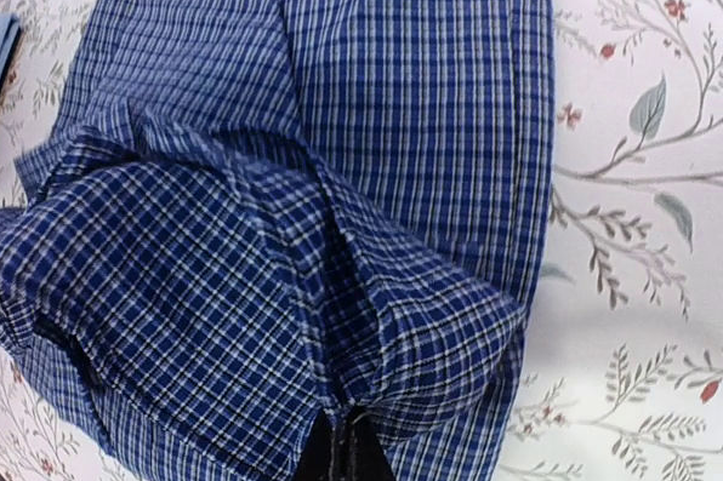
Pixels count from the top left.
Taken left-right from the claw, the shirt @ (x=282, y=223) is located 0.02 m left.
Projected onto the approach axis, the distance from the fingertips to the shirt @ (x=282, y=223) comes to 0.05 m.
